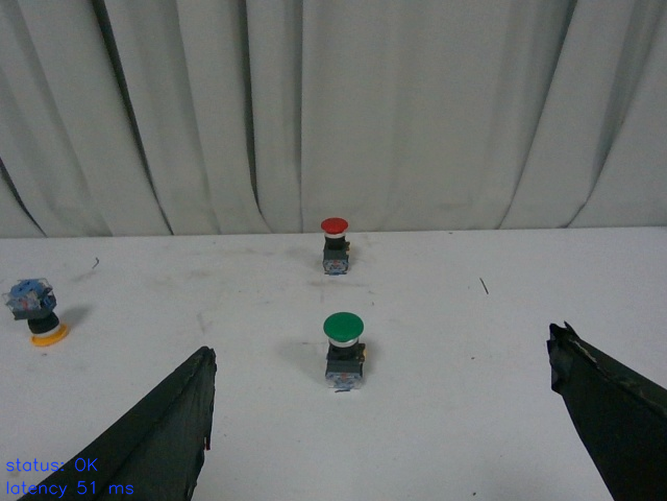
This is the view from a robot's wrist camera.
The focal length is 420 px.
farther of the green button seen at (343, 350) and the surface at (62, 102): the surface at (62, 102)
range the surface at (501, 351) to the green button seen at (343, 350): 19.2 centimeters
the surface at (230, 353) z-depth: 47.2 centimeters
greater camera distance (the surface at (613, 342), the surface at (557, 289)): the surface at (557, 289)
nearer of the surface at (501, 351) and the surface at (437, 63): the surface at (501, 351)
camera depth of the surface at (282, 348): 47.7 centimeters
